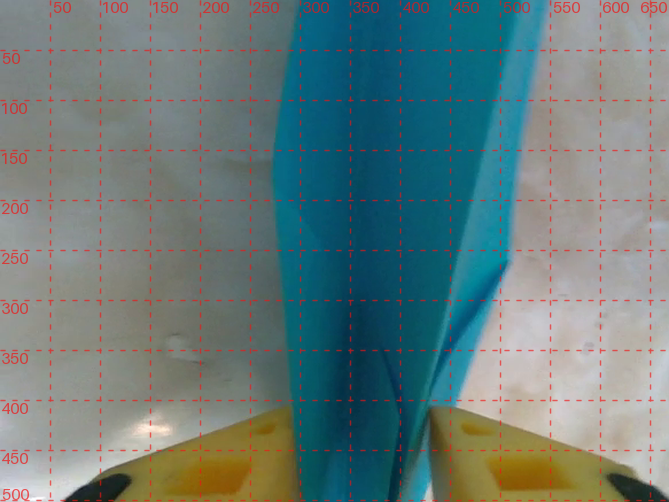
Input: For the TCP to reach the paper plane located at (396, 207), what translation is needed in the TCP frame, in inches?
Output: 0.3 inches to the right, 1.3 inches up and 1.6 inches forward in the hand's frame.
